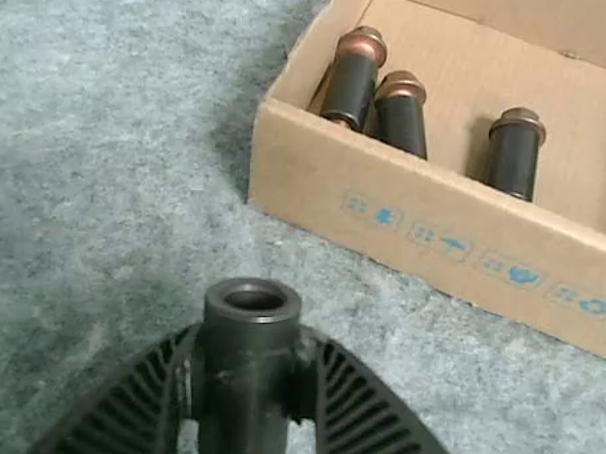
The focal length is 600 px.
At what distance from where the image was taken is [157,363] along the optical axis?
0.365 ft

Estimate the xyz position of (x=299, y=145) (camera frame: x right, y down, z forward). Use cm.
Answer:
(-0.1, -2.4, 17.5)

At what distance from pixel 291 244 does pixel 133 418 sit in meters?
0.115

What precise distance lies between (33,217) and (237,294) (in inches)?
4.19

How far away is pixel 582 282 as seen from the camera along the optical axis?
17.3 cm

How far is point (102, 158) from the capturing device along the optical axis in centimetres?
21.3

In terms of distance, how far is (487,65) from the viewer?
0.883 ft

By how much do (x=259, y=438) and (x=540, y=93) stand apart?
208mm

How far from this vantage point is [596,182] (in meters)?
0.240

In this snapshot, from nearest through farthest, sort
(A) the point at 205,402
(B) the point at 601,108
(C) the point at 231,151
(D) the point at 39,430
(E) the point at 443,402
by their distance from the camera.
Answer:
(A) the point at 205,402 → (D) the point at 39,430 → (E) the point at 443,402 → (C) the point at 231,151 → (B) the point at 601,108

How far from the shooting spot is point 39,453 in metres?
0.083

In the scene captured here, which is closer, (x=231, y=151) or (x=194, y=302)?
(x=194, y=302)

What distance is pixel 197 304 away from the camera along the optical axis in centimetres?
18.8

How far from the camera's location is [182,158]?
0.717 feet

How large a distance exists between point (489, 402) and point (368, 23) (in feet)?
0.568

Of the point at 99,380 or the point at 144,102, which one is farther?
the point at 144,102

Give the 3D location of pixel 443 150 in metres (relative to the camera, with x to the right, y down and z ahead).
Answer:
(0.055, -0.030, 0.238)

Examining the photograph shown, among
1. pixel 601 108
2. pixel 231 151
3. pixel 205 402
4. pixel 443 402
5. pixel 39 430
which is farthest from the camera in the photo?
pixel 601 108

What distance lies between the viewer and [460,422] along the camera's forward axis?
0.590 feet

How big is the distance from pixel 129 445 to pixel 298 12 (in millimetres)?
227

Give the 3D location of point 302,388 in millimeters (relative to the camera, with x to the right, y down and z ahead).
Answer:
(0, 32, 119)

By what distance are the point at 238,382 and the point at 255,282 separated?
22mm

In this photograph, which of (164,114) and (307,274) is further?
(164,114)
